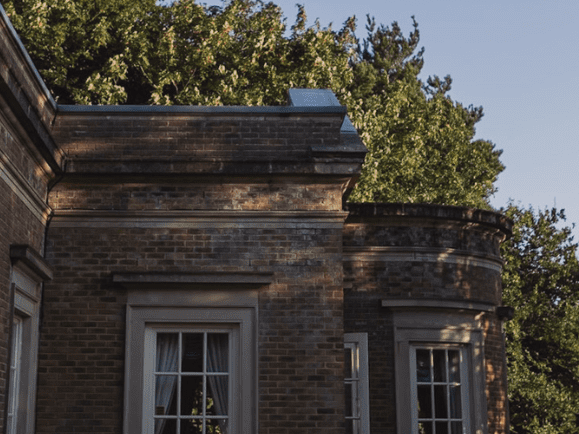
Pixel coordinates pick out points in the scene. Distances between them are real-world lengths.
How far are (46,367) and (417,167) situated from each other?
54.9 feet

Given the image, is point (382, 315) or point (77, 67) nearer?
point (382, 315)

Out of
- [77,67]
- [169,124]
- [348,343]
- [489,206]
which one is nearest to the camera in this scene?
[169,124]

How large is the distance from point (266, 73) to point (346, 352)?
1199 cm

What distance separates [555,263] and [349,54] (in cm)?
924

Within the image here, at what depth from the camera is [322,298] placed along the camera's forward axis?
10627 mm

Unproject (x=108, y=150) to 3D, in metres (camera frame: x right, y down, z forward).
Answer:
(-2.07, -0.76, 11.03)

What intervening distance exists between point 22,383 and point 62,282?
1.20 meters

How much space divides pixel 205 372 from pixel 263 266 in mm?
1302

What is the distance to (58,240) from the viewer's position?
10784 mm

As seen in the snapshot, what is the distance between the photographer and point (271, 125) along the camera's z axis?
1117cm

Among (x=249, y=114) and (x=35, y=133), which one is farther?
(x=249, y=114)

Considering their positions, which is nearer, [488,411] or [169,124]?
[169,124]

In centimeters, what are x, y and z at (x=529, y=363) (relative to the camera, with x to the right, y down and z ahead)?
(614, 373, 2547)

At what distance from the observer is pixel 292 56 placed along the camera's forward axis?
82.0ft

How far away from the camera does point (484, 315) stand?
1389 cm

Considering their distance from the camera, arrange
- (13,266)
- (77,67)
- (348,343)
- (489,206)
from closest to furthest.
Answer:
(13,266) → (348,343) → (77,67) → (489,206)

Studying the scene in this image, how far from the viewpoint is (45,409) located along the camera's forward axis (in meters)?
10.4

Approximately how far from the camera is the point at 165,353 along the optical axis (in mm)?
10646

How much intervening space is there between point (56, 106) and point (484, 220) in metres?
6.31

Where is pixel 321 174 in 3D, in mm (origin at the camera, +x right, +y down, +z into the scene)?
(345, -471, 10664)

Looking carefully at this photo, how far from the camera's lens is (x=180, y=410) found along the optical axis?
10.5 m

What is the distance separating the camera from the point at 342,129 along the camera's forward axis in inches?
440
